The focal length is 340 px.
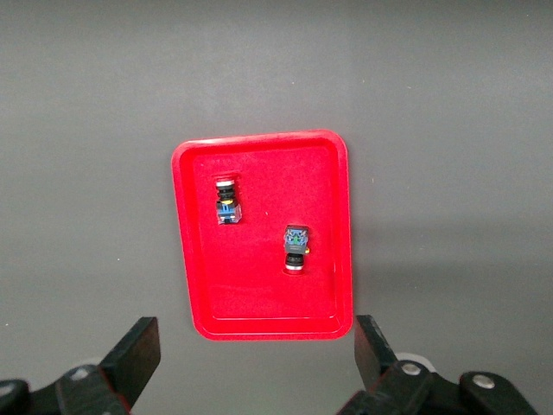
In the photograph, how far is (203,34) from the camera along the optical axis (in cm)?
49.2

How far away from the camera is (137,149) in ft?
1.762

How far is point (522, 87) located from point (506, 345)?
39.9 centimetres

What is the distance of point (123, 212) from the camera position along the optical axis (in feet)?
1.842

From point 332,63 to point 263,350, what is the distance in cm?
48.1

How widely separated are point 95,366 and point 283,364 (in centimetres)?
53.0

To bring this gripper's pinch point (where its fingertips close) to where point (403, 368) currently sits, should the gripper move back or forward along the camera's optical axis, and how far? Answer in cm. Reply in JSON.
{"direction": "back", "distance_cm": 5.9}

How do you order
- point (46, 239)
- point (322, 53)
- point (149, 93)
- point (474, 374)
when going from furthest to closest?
point (46, 239) → point (149, 93) → point (322, 53) → point (474, 374)

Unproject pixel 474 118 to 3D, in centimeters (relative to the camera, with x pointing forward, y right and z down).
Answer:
(47.8, 28.1, -13.4)

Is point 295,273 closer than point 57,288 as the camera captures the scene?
Yes

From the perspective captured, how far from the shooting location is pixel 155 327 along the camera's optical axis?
0.488ft

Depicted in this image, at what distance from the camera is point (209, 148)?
509 millimetres

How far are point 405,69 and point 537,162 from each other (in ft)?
0.769

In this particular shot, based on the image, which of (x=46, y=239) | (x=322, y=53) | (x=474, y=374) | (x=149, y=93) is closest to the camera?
(x=474, y=374)

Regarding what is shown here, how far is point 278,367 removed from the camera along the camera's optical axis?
1.936 feet

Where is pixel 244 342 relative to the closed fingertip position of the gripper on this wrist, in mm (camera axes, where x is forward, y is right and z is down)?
(423, -50, 169)

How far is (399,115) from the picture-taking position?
1.599 ft

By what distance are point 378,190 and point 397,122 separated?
4.08 inches

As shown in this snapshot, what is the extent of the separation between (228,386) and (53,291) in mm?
363

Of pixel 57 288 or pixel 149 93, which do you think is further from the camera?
pixel 57 288

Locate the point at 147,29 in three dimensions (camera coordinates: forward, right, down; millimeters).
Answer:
(499, -198, -272)

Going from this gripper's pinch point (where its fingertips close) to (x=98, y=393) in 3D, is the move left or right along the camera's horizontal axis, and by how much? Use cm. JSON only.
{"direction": "left", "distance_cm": 3.9}

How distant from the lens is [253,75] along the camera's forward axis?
49.7 cm

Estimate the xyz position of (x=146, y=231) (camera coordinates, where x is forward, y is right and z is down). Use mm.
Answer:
(564, -224, 34)

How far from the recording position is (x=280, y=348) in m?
0.582

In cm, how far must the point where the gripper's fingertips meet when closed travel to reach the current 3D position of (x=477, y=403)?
9.9

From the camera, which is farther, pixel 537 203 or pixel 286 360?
pixel 286 360
